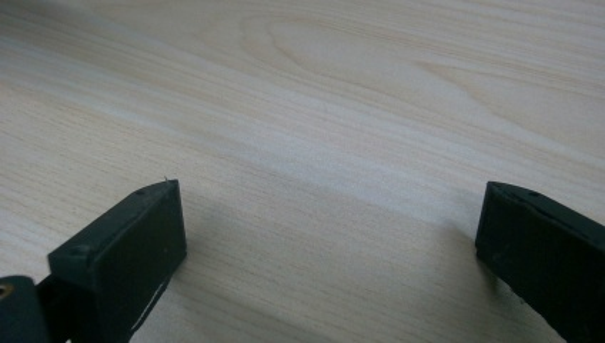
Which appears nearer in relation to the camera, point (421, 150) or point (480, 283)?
point (480, 283)

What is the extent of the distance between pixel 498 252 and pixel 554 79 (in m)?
0.10

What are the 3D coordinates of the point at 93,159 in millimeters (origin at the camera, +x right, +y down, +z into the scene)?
(-76, -4, 112)

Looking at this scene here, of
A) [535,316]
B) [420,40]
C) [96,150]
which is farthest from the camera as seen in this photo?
[420,40]

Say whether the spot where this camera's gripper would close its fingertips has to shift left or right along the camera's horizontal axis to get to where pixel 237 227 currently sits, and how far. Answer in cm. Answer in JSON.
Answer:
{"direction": "left", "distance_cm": 3.0}

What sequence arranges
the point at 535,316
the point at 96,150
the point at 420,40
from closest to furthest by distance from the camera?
the point at 535,316, the point at 96,150, the point at 420,40

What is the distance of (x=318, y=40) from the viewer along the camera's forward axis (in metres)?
0.14

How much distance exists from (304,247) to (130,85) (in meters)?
0.10

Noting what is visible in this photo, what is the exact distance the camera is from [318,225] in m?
0.10

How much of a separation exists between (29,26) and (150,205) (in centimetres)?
14.5

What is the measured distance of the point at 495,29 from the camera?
14.4 cm

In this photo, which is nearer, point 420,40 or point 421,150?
point 421,150

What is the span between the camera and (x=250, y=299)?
91 millimetres

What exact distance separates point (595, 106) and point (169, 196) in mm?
160

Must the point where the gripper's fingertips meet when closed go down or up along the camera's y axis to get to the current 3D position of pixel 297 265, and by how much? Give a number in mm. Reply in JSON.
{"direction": "down", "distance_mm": 22}

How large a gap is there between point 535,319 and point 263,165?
0.312 ft

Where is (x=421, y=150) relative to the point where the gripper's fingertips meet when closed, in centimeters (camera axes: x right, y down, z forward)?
(3.5, -1.4, 0.2)

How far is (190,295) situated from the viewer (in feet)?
0.30

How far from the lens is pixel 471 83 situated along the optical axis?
0.424ft

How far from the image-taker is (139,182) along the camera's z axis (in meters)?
0.11

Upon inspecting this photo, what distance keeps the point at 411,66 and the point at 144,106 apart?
0.368 ft

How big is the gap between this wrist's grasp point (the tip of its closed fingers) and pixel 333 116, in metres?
0.03

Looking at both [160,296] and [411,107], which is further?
[411,107]

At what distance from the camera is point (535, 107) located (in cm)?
12.3

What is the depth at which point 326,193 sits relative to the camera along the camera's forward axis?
10.6 centimetres

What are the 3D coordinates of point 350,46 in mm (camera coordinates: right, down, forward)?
(22, -56, 139)

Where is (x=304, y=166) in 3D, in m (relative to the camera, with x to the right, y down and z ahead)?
(0.001, -0.002, 0.111)
